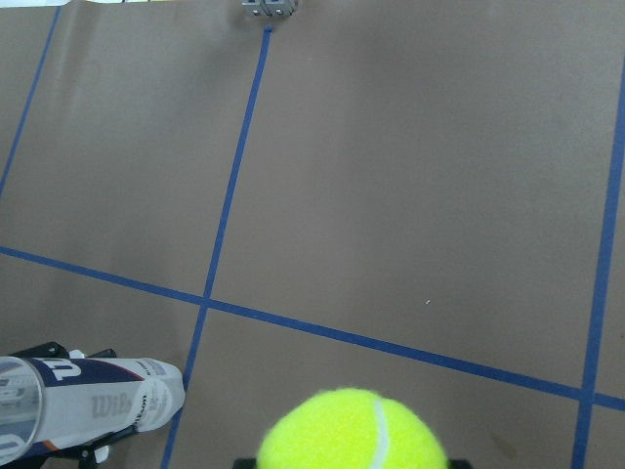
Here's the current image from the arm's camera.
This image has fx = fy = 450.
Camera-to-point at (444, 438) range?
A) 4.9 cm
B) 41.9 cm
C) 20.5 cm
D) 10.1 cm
B

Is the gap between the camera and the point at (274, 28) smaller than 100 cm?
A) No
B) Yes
B

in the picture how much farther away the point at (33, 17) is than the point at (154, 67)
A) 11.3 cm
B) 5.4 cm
A

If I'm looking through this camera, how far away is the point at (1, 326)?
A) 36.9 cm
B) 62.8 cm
B

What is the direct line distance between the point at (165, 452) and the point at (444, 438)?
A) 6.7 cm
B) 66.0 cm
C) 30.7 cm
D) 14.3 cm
C

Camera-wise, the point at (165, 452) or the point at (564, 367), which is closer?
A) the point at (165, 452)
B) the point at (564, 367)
B

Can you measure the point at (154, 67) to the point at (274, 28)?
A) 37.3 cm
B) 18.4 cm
B

